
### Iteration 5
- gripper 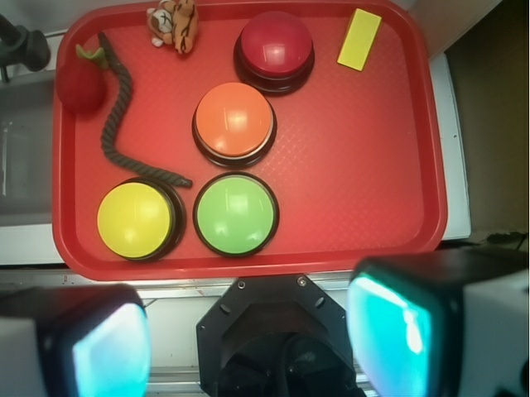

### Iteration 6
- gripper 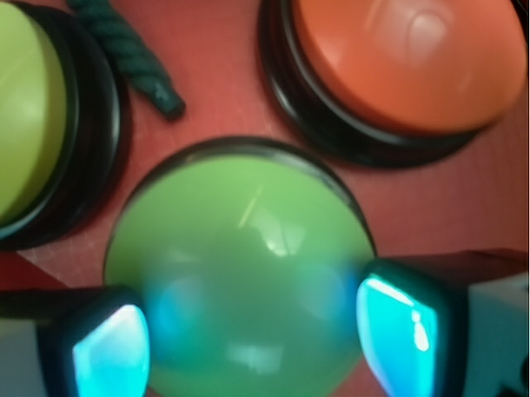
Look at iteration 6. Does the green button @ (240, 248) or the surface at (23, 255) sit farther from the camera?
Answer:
The surface at (23, 255).
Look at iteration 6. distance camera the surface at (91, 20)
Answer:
81mm.
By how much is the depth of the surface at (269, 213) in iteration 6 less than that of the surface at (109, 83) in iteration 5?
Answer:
226mm.
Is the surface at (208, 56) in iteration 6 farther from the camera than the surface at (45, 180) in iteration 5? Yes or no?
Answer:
No.
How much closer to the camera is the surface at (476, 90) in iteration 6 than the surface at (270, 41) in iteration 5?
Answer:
195mm.
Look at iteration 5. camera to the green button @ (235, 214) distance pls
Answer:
250mm.
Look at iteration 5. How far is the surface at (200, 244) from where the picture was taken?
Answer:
284mm.
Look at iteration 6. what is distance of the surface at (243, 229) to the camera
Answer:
64mm.
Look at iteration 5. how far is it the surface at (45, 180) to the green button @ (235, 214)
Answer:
218mm.
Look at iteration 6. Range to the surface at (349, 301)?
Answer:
66mm.
